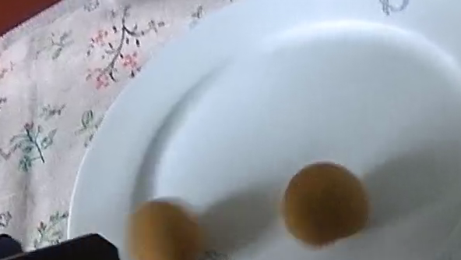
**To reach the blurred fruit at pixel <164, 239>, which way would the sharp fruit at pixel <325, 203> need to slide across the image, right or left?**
left

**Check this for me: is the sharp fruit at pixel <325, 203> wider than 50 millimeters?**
No

